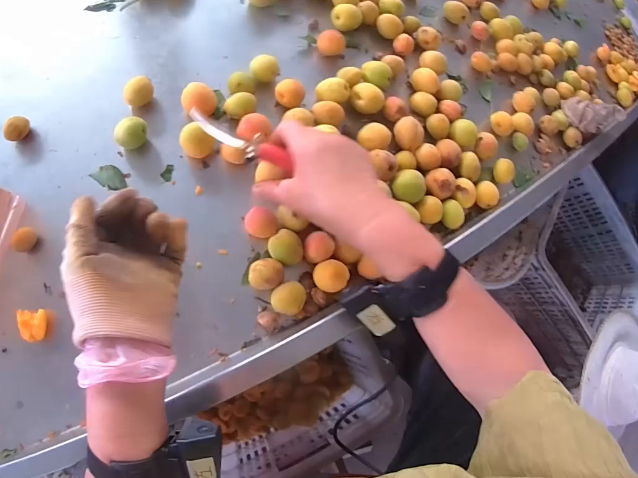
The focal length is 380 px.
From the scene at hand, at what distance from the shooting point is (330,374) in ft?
2.235

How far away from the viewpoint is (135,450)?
20.5 cm

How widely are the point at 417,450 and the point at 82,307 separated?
16.02 inches

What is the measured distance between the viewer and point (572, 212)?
939 millimetres

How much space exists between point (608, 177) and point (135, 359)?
1086mm

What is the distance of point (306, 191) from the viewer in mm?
312

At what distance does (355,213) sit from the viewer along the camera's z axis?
0.300 m

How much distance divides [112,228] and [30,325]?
0.188 m

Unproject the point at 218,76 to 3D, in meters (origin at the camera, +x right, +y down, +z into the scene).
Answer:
(-0.120, -0.205, 0.432)

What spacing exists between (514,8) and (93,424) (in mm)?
970

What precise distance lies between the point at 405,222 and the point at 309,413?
0.511 m

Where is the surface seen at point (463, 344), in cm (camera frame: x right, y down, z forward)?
(12.4, 8.6, 29.4)

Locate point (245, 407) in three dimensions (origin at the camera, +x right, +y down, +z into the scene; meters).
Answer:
(-0.134, 0.324, 0.663)

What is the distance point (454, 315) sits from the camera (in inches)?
11.56

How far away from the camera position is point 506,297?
911 mm

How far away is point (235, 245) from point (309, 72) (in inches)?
10.14

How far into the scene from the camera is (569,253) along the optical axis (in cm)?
100.2

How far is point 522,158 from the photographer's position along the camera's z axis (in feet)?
1.750
